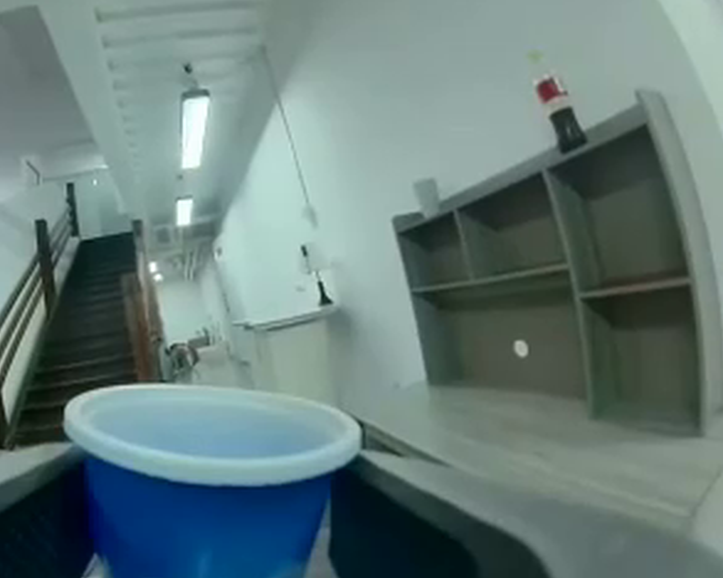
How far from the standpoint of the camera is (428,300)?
1.409 metres

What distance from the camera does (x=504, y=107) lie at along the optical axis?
1022 mm

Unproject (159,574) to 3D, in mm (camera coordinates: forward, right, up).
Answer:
(63, -38, -65)

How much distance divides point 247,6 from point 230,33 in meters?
0.255

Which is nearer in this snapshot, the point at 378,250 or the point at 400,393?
the point at 400,393

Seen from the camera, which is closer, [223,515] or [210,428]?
[223,515]

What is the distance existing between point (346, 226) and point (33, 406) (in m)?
3.062

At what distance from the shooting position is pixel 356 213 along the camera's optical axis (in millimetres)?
1881

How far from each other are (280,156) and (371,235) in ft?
3.941

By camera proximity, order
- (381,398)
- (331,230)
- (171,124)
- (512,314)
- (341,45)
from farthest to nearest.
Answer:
(171,124)
(331,230)
(341,45)
(381,398)
(512,314)

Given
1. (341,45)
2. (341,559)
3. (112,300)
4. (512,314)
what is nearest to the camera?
(341,559)

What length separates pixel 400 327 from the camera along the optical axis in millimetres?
1740

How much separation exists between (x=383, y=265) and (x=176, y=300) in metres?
3.586

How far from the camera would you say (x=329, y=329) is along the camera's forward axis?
242.4 centimetres

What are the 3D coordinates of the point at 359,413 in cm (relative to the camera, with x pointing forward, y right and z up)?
(121.0, 0.4, -39.6)

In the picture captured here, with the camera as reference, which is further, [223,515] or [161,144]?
[161,144]

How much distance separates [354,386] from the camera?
2248 millimetres

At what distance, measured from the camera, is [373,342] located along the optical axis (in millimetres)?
1979

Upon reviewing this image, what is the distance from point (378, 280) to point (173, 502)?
5.813ft

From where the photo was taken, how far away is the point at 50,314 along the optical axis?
336.5cm

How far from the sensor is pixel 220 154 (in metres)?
3.708

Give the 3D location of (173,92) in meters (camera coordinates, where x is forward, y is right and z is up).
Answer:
(2.432, -1.372, 1.569)

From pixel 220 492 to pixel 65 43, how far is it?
2.249 metres
